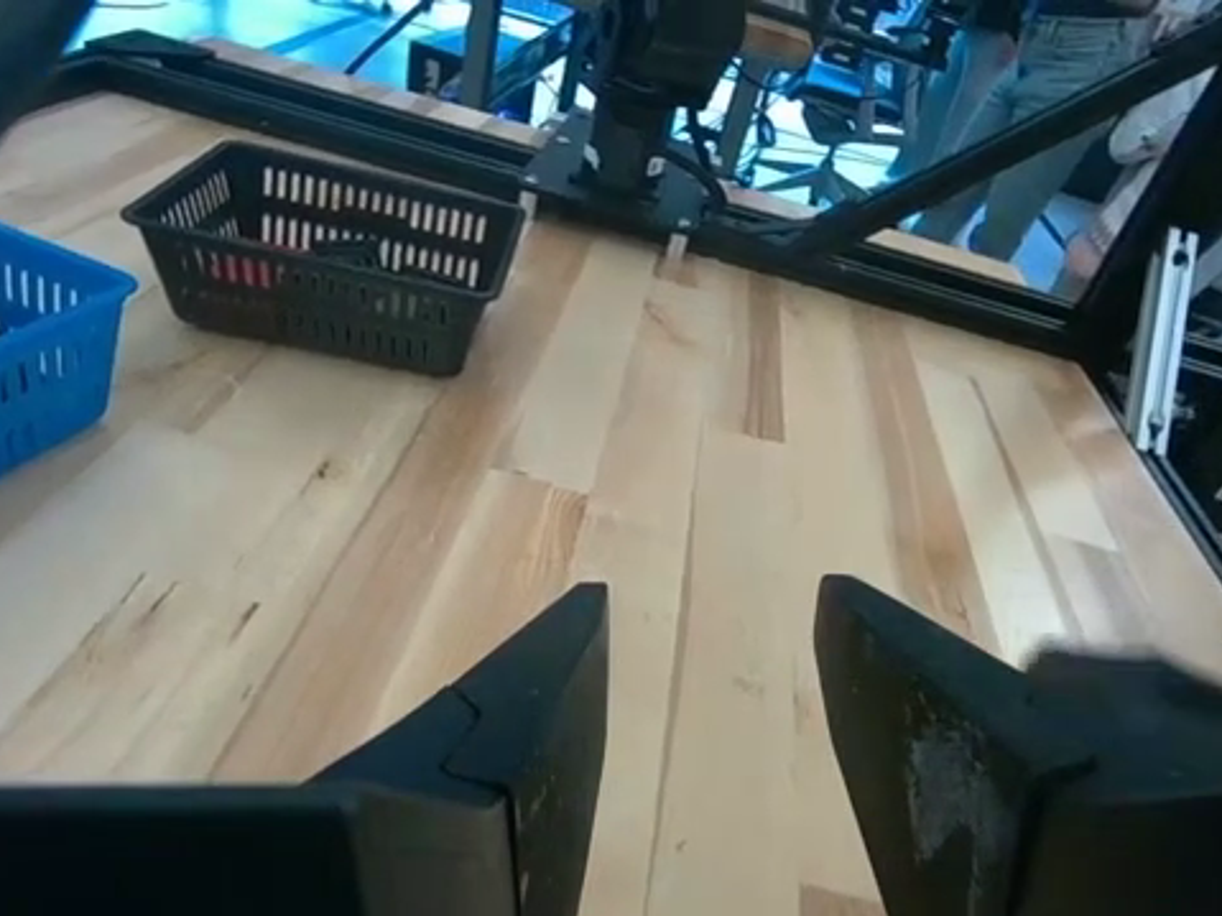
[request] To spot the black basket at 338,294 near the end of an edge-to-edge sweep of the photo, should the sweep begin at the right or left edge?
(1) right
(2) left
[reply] 1
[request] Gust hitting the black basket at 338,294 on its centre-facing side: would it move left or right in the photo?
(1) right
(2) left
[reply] 2
